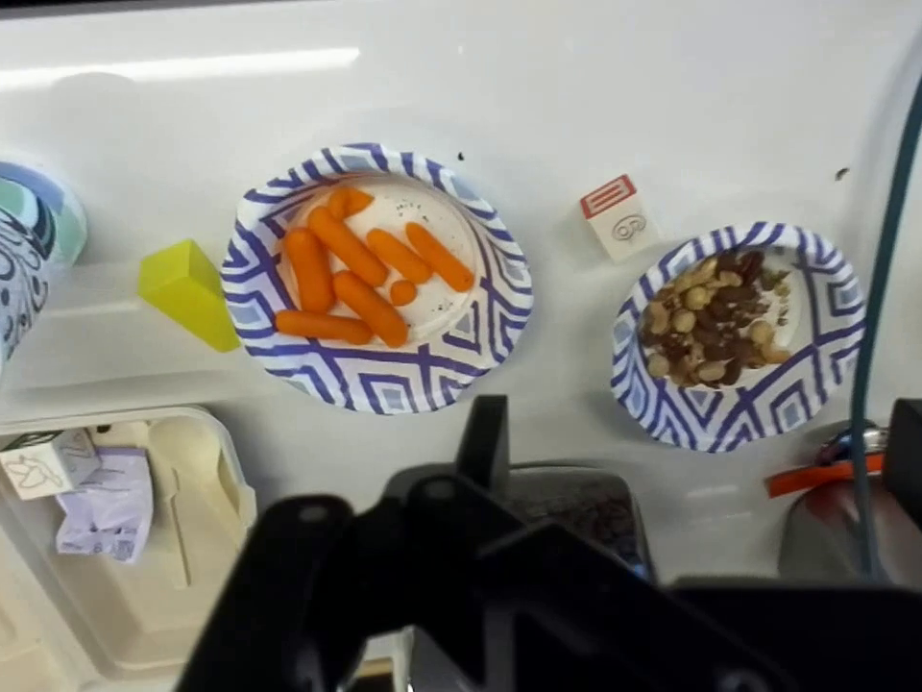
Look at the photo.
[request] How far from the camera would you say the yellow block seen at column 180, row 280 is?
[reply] The camera is 0.349 metres from the yellow block seen at column 180, row 280.
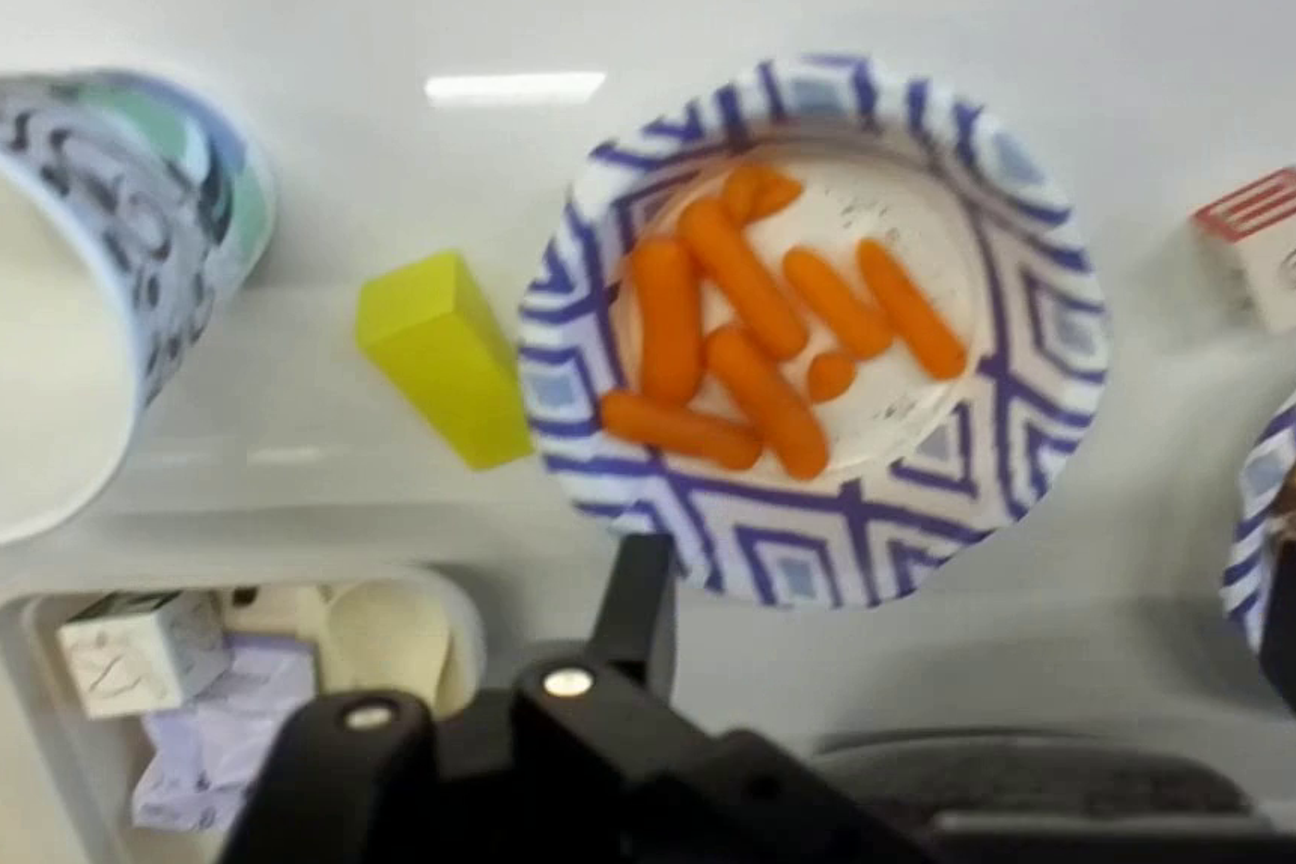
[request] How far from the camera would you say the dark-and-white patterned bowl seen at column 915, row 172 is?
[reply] The camera is 0.288 metres from the dark-and-white patterned bowl seen at column 915, row 172.
